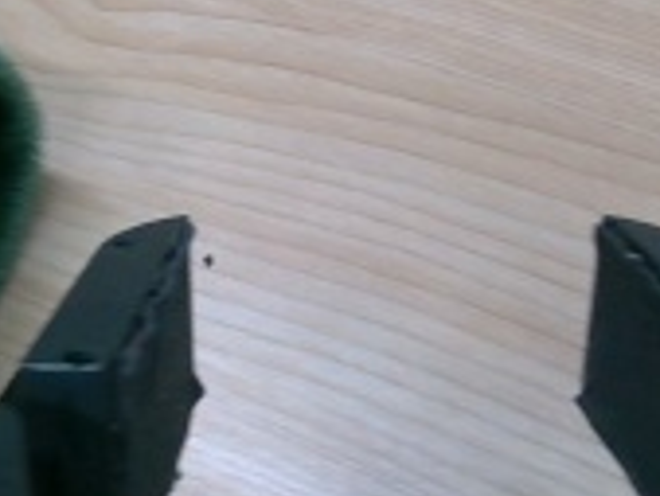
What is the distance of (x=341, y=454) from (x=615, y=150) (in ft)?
0.28

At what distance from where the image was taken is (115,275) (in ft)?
0.28

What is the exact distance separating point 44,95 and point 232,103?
46mm

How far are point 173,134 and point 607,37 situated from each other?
0.10 meters

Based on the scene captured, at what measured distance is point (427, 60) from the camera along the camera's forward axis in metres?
0.20

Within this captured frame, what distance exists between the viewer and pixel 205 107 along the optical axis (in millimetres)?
195

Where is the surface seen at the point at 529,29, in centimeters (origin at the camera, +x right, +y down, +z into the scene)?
(4.7, -5.2, 20.0)

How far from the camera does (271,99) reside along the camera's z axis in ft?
0.64

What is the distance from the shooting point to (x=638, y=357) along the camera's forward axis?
9.0 centimetres

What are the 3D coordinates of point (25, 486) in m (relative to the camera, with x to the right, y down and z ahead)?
(-0.022, 0.017, 0.061)

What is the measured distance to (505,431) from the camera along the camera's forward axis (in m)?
0.15

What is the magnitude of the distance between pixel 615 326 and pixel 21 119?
0.400ft

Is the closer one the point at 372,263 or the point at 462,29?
the point at 372,263

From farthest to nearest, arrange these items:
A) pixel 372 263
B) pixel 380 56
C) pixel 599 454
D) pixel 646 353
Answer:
pixel 380 56
pixel 372 263
pixel 599 454
pixel 646 353

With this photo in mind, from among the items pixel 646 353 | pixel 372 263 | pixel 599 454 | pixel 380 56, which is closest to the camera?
pixel 646 353

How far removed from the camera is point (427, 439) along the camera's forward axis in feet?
0.49

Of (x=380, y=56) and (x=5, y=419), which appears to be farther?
(x=380, y=56)

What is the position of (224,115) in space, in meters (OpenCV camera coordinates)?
(-0.024, -0.030, 0.193)

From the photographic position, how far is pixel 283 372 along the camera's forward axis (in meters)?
0.16

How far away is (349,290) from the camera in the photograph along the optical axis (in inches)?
6.54

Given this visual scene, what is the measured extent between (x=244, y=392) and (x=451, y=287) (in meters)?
0.04

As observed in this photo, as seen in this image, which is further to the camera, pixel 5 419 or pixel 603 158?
pixel 603 158

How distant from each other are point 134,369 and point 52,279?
10.7 cm
